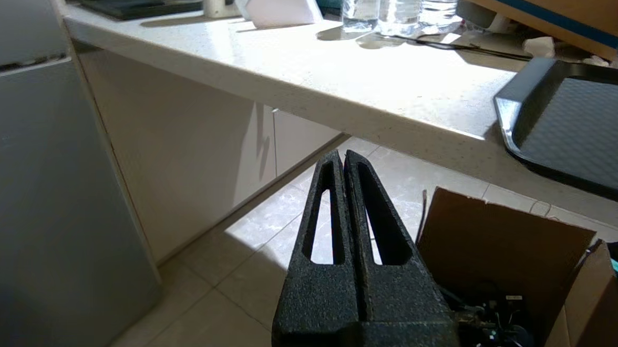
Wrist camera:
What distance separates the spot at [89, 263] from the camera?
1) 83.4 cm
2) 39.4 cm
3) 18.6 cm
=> 1)
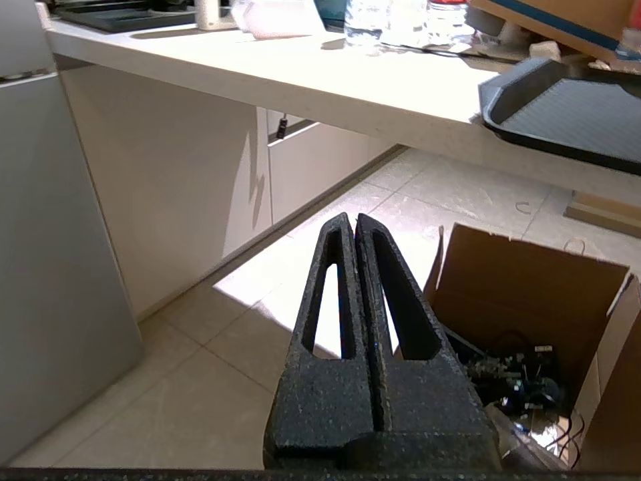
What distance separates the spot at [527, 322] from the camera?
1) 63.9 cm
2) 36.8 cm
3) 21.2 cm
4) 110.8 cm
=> 4)
